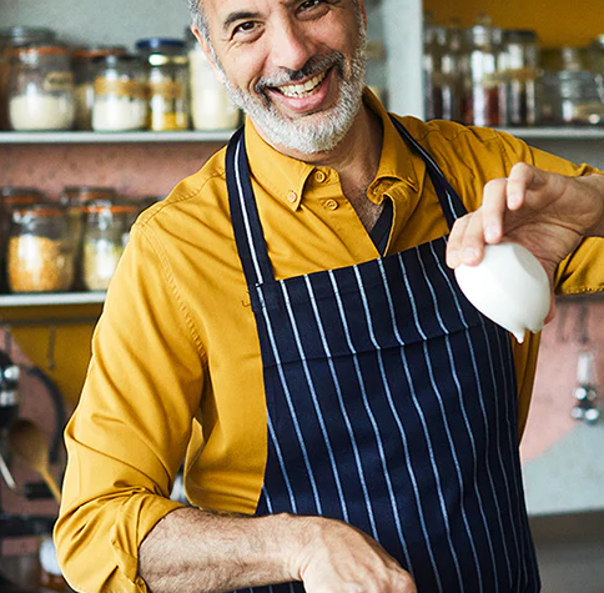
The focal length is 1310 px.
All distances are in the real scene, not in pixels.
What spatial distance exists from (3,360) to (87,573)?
1.15m

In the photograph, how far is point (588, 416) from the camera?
10.2ft

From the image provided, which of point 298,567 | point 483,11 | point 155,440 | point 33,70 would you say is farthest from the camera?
point 483,11

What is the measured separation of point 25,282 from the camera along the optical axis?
258cm

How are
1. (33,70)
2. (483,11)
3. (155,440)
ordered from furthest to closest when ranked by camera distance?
(483,11) → (33,70) → (155,440)

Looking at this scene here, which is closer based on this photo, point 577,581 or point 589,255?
point 589,255

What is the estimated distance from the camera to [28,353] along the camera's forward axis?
9.31 ft

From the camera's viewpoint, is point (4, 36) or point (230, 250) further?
point (4, 36)

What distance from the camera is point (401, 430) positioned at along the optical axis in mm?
1492

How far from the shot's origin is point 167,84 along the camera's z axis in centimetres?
267

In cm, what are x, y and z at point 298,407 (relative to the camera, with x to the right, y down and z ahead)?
(0, 13, 150)

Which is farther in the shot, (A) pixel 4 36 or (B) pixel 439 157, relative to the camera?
(A) pixel 4 36

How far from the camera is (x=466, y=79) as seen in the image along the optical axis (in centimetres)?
283

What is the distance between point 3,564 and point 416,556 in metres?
1.55

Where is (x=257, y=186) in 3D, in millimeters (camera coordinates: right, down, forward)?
(-54, -134, 1599)

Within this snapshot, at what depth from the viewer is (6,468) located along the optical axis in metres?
2.51

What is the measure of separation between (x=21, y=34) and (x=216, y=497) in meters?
1.40

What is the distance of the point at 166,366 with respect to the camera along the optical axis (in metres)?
1.48

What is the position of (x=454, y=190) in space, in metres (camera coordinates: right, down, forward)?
(0.20, -0.14, 1.67)

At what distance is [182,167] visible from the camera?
2918 mm

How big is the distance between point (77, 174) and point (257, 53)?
1.43m

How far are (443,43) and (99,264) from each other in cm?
89

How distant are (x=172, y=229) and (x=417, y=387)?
0.34 meters
